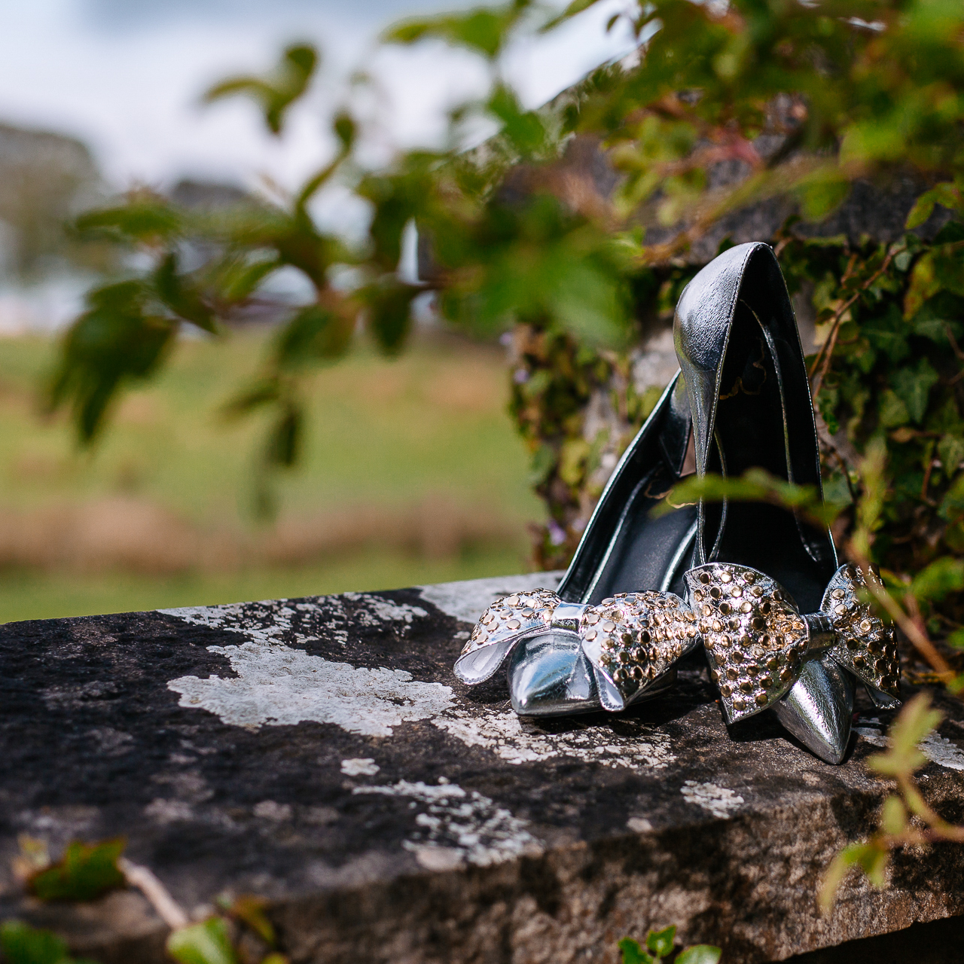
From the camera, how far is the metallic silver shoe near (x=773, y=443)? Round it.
Maybe 18 inches.
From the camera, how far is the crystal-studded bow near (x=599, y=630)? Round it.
Maybe 17 inches.
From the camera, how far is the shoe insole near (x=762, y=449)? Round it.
Maybe 18 inches.
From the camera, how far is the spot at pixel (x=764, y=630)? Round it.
Maybe 16 inches.
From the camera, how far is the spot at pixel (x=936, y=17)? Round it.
Maybe 9 inches.
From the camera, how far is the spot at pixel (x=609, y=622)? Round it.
Maybe 17 inches.
